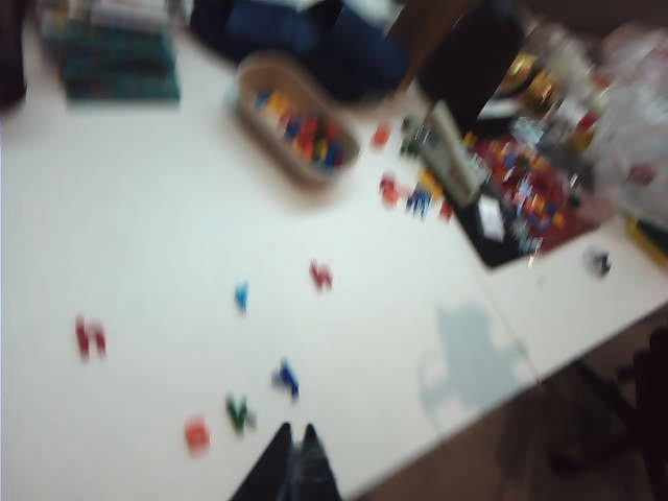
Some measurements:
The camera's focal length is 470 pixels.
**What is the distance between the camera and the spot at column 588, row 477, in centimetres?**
166.6 centimetres

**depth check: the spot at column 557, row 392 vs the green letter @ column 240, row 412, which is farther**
the spot at column 557, row 392

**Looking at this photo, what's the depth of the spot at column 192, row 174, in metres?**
0.563 metres

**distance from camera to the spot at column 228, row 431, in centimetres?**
44.1 centimetres

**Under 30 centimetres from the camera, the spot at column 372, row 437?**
no

